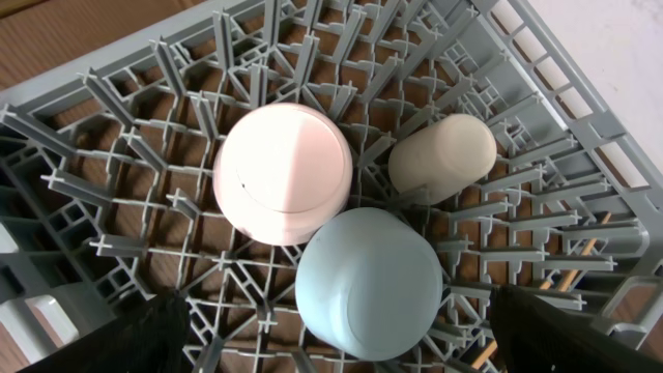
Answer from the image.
how far is the blue bowl at (x=369, y=280) from the white bowl at (x=282, y=170) in real life
In cm, please. Answer: approximately 10.0 centimeters
Is the white bowl at (x=282, y=170) further away from the camera than the spot at pixel (x=251, y=263)? True or false? Answer: false
What's the camera depth reading for the blue bowl at (x=369, y=280) (cm)? Answer: approximately 23.4 centimeters
